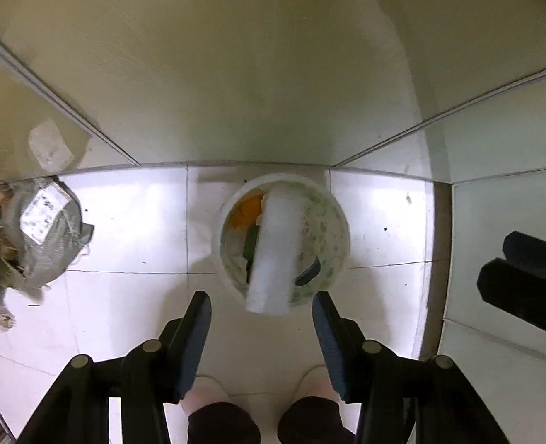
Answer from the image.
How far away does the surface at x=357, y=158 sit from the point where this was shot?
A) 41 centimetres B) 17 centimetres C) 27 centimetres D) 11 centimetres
A
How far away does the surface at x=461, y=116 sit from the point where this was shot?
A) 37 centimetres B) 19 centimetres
B
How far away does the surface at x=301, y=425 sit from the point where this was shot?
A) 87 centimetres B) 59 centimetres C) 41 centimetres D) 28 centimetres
C
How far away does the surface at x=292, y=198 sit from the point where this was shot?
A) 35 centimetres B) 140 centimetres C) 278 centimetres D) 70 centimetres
A
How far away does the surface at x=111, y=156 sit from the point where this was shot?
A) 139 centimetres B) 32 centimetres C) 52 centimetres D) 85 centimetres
B
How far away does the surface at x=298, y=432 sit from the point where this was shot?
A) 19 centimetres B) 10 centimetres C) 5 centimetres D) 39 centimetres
D
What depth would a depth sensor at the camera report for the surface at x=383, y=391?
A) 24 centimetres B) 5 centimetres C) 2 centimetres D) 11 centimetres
B
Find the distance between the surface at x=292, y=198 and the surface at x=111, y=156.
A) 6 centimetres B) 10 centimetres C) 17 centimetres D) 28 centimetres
D
